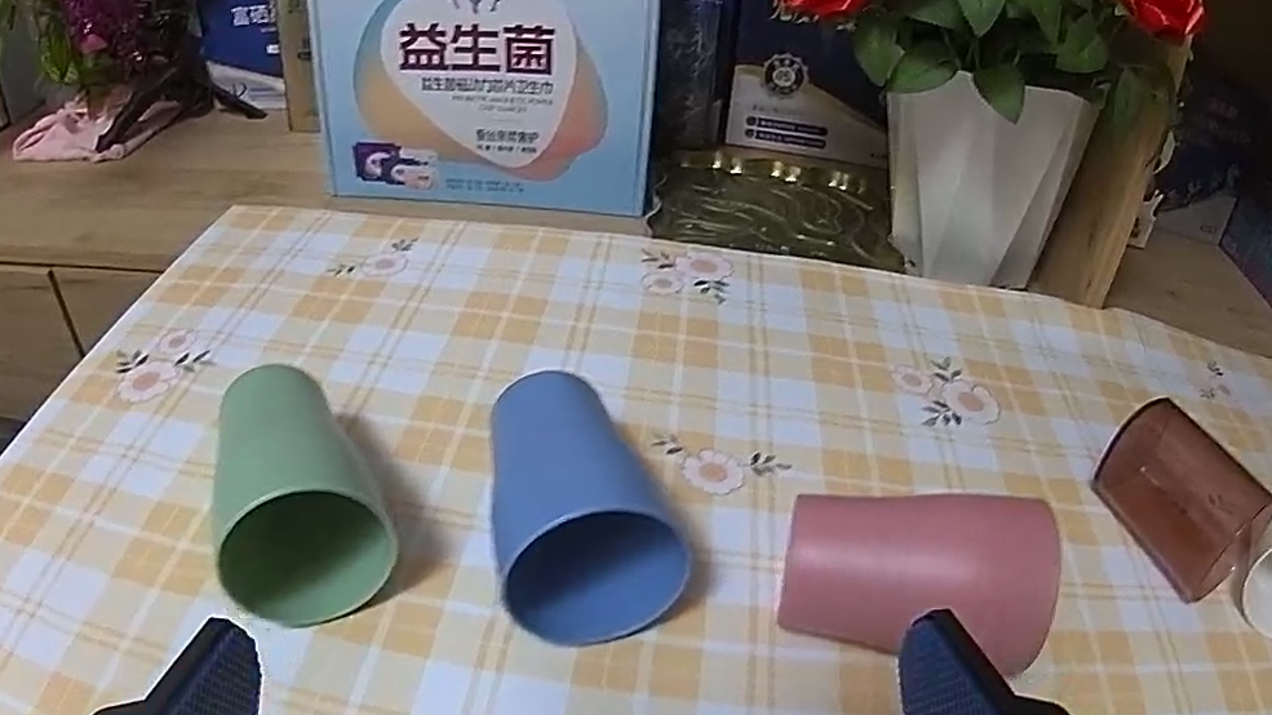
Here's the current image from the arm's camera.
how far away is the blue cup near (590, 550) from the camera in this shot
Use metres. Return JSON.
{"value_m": 0.327}
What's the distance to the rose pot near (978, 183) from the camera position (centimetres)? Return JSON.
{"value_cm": 49.4}
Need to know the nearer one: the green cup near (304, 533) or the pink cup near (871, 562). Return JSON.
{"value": "pink cup"}
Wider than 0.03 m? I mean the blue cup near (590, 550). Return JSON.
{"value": true}
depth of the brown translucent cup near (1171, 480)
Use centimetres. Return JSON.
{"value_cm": 31.1}
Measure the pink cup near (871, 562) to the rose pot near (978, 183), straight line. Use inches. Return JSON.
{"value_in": 13.8}
